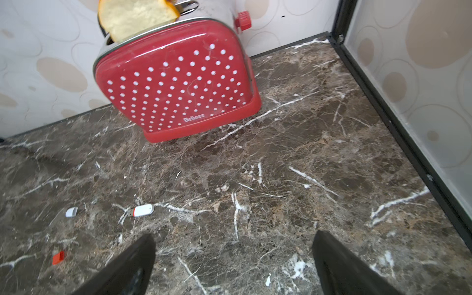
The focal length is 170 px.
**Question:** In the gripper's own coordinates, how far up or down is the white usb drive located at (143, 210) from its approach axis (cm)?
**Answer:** down 16.3cm

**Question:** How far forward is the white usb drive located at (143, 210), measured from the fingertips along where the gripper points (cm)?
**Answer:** approx. 17.5cm

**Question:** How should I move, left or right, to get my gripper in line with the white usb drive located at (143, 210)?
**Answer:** left

